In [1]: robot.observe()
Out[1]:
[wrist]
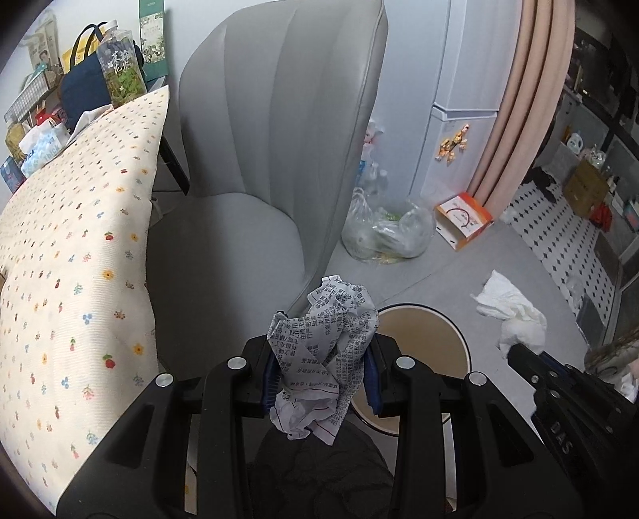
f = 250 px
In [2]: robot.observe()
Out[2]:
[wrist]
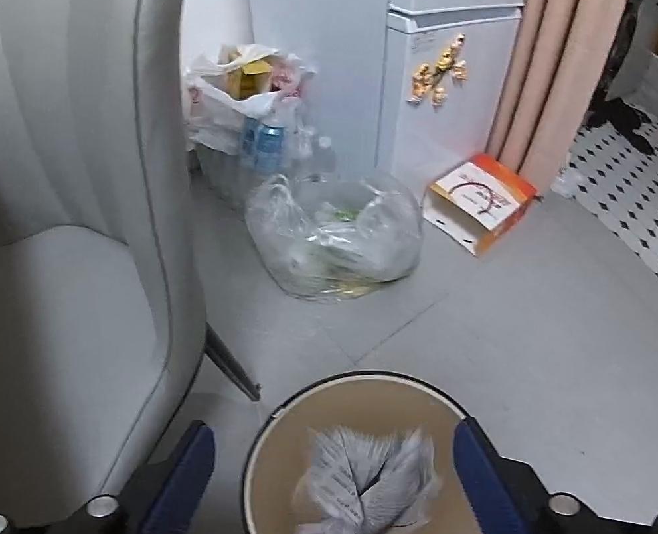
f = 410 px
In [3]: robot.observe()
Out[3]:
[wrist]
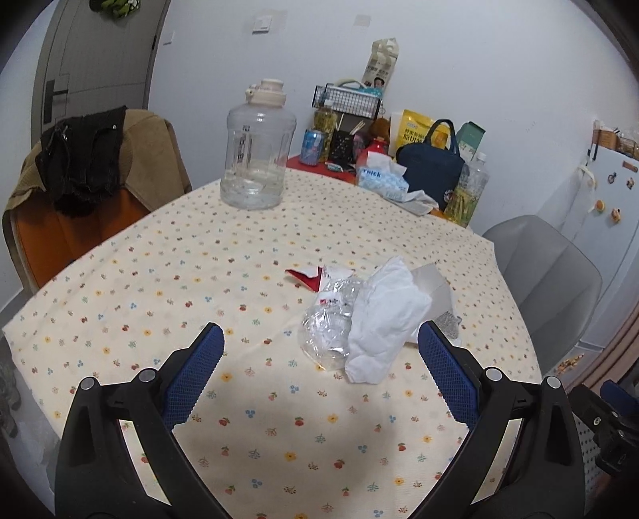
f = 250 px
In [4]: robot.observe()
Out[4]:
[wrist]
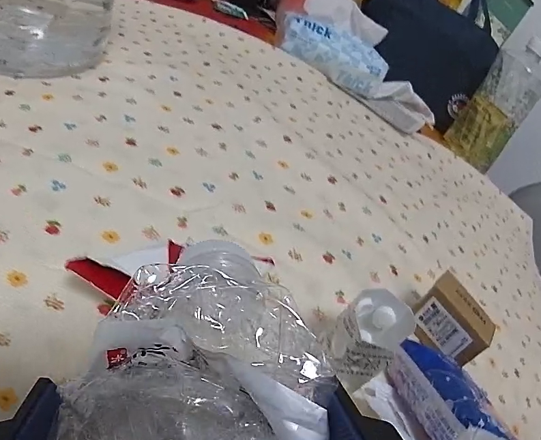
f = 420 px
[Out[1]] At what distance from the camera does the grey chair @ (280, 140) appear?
42.1 cm
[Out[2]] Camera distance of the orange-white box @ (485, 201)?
100.7 cm
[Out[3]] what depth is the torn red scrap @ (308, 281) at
28.4 cm
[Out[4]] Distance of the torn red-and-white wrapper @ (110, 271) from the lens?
14.5 cm
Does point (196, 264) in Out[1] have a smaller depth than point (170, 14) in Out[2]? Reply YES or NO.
NO
